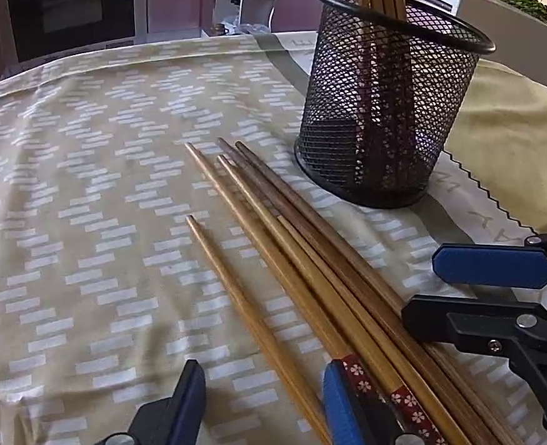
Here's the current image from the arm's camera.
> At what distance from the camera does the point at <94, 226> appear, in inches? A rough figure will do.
6 in.
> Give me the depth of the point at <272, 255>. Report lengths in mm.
158 mm.
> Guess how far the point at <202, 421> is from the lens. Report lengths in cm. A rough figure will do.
11 cm.
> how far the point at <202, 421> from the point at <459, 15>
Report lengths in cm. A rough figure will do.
77 cm.
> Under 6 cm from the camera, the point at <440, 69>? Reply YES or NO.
NO.
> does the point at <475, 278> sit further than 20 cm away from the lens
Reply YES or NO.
NO.
